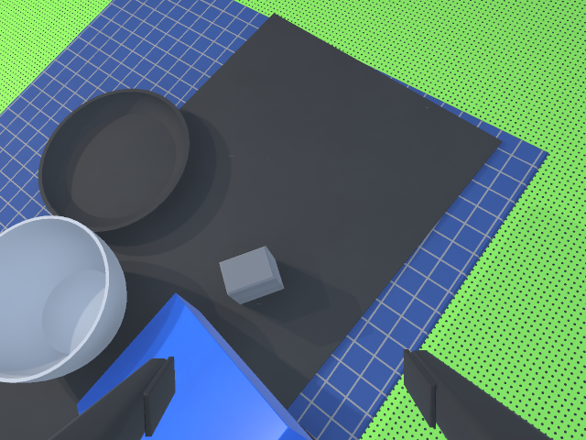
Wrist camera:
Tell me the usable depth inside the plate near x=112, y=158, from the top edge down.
1.6 cm.
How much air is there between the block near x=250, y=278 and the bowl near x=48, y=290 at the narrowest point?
7.9 cm.
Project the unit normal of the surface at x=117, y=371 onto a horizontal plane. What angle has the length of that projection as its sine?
35 deg.
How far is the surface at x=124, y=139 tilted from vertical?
90 deg.
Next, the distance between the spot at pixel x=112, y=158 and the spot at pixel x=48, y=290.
13.9 cm.
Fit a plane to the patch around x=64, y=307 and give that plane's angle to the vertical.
90 deg.
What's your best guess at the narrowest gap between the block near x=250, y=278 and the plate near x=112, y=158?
9.0 cm.
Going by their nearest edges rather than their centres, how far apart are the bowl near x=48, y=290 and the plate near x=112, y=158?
1.4 cm.
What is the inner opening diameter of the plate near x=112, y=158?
14.8 cm.
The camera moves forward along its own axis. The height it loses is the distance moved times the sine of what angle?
66 deg.
